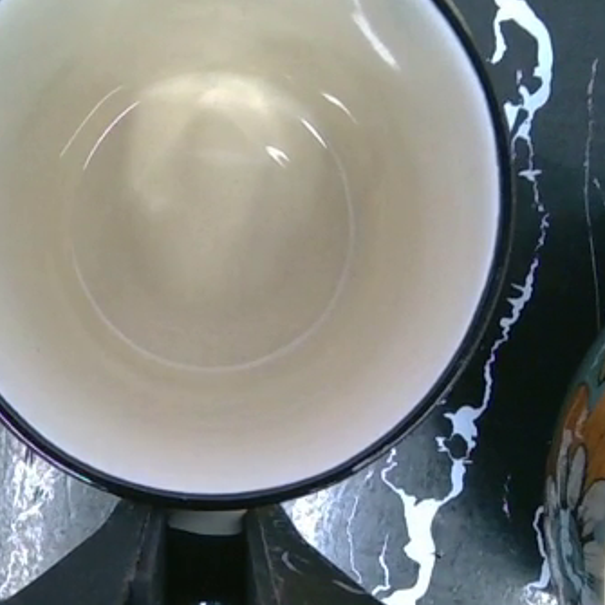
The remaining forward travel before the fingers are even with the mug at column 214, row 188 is 50 millimetres.
